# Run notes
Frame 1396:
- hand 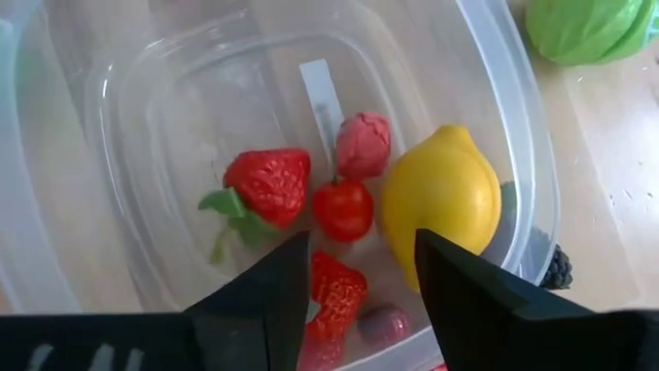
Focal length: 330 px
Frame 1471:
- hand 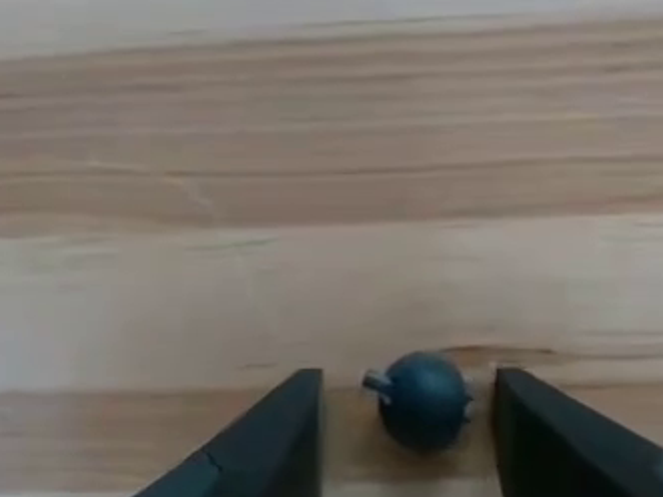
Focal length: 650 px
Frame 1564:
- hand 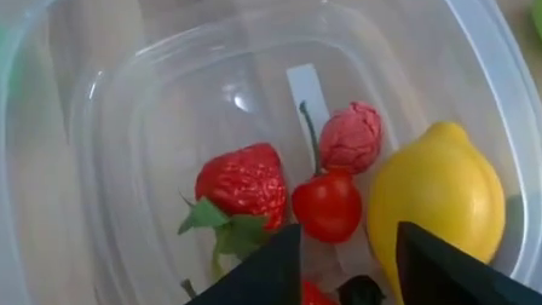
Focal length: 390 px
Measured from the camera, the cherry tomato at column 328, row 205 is one hundred twenty-three millimetres away.
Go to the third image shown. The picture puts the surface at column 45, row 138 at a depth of one hundred eighty-one millimetres.
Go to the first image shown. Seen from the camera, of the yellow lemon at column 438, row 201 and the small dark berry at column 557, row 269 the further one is the small dark berry.
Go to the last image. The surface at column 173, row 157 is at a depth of one hundred seventy-one millimetres.
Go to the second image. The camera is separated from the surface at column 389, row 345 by one hundred twelve millimetres.
